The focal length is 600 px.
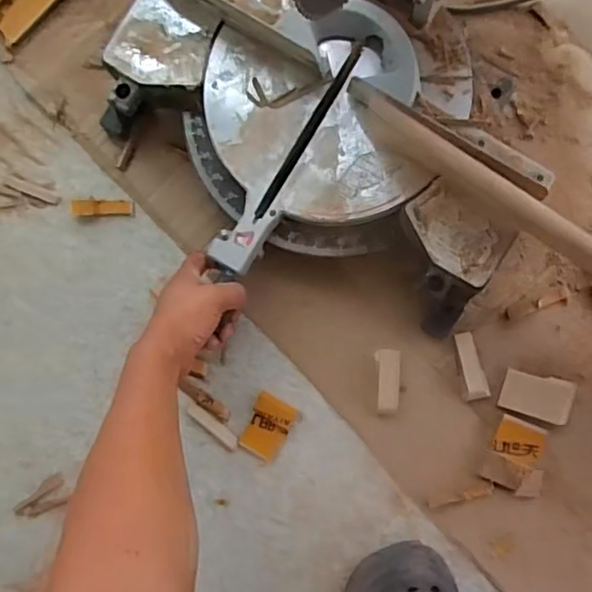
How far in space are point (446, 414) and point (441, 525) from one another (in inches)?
4.61

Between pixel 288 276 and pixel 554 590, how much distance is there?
423 mm

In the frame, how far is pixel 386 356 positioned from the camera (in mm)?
619

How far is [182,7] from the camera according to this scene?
24.08 inches

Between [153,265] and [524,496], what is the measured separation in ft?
1.54

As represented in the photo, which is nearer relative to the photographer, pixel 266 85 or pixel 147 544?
pixel 147 544

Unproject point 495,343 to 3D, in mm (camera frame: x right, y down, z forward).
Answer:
(211, 50, 620)

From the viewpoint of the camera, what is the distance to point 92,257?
2.242 ft

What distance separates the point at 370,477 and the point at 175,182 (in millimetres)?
391

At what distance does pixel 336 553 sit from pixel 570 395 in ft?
0.97

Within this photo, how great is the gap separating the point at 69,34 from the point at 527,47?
0.50 m

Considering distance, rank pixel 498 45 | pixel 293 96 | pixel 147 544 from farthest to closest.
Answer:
pixel 498 45
pixel 293 96
pixel 147 544

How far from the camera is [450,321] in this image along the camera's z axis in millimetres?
619

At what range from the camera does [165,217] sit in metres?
0.68

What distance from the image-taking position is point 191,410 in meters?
0.65

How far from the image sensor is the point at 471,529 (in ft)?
2.01

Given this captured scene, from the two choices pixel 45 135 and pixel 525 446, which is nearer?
pixel 525 446

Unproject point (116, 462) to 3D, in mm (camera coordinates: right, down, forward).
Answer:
(-119, 111, 396)

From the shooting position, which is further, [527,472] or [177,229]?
[177,229]

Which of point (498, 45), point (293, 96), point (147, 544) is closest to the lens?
point (147, 544)

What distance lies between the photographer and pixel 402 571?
572mm

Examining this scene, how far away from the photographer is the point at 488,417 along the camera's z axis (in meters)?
0.61

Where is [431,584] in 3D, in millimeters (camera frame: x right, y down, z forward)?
(132, 282, 566)
